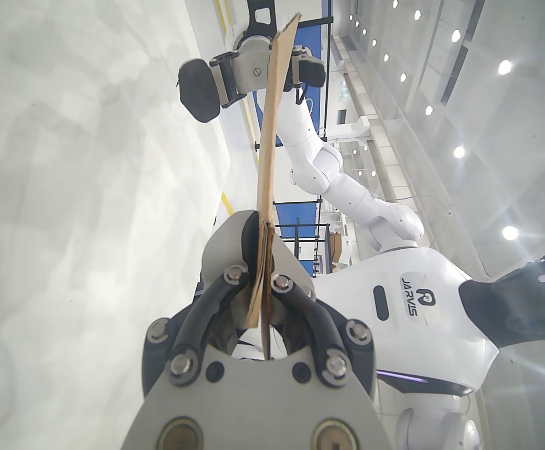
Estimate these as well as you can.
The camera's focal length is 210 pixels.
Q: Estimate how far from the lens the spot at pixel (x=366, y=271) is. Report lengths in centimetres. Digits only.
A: 46.1
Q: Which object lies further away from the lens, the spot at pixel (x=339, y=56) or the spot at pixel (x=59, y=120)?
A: spot at pixel (x=339, y=56)
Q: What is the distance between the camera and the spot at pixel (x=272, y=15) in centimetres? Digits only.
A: 23.9
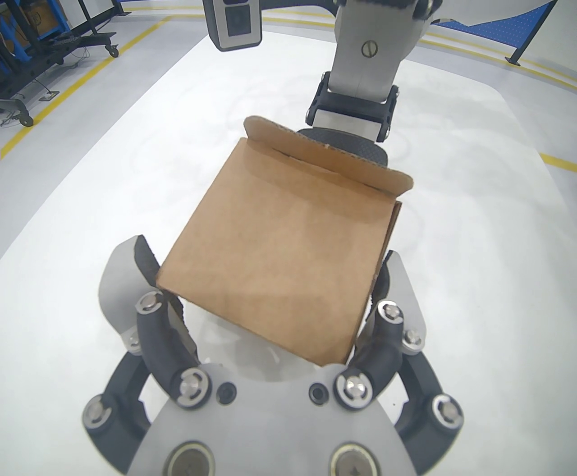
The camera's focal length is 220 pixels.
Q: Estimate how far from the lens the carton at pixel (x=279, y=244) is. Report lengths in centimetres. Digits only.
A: 9.7
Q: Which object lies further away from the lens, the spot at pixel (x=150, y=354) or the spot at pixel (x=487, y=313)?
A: spot at pixel (x=487, y=313)
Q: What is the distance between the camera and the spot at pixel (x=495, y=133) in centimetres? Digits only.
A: 30.1
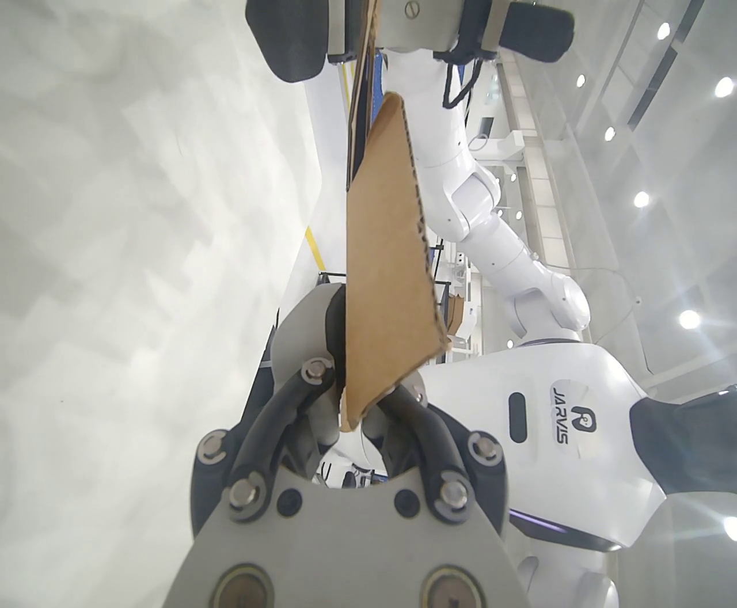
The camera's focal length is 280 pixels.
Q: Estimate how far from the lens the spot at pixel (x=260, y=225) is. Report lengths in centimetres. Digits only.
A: 40.6
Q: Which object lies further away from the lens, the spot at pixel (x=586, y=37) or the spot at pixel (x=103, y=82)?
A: spot at pixel (x=586, y=37)
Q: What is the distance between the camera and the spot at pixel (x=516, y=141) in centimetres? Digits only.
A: 519.0
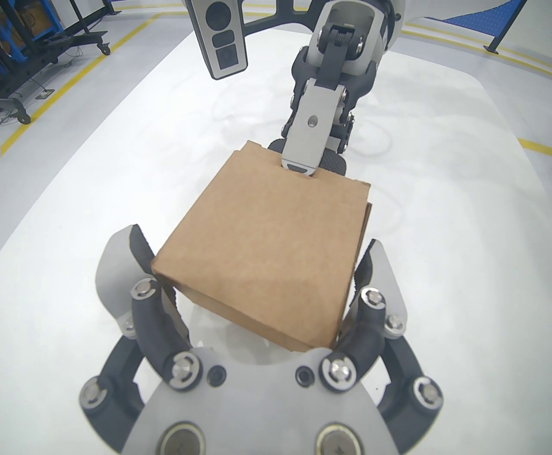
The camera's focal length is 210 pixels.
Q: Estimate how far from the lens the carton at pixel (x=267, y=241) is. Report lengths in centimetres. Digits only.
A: 9.8
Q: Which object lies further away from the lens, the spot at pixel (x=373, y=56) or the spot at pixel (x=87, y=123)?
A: spot at pixel (x=87, y=123)
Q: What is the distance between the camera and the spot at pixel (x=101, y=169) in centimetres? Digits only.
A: 21.5
